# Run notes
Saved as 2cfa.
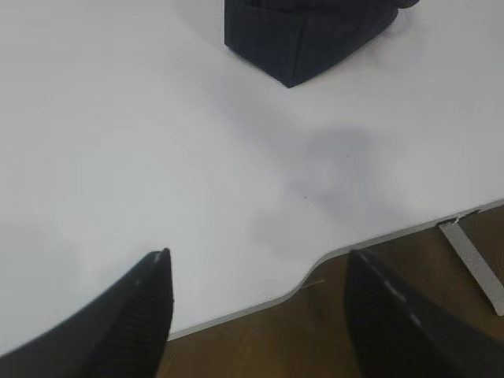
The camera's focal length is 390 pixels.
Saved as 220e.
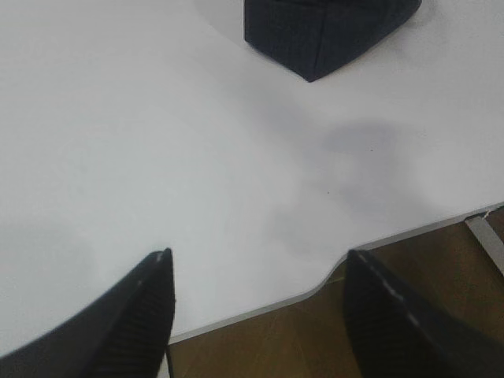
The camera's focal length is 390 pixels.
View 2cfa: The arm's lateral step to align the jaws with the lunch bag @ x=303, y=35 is 0.05 m right.
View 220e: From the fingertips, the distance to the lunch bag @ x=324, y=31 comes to 0.37 m.
